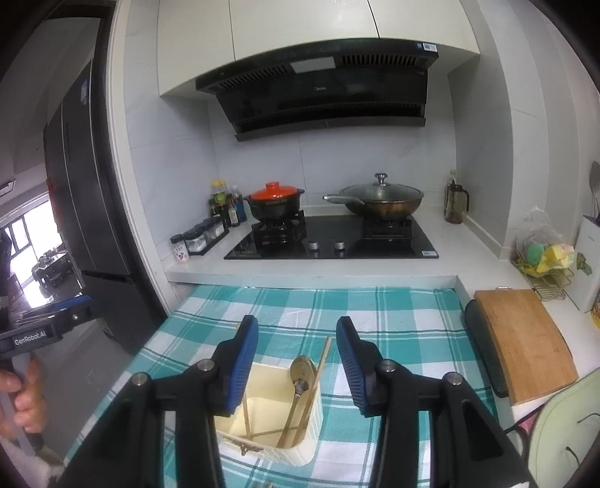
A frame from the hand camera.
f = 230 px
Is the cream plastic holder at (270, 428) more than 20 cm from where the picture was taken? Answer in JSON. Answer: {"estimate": true}
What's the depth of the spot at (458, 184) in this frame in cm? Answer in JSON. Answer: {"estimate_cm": 82.5}
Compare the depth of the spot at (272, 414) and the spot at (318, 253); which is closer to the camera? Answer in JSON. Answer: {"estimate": "spot at (272, 414)"}
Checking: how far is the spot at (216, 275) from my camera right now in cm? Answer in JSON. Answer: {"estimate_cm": 73.8}
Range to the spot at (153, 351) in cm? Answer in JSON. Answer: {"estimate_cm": 50.1}
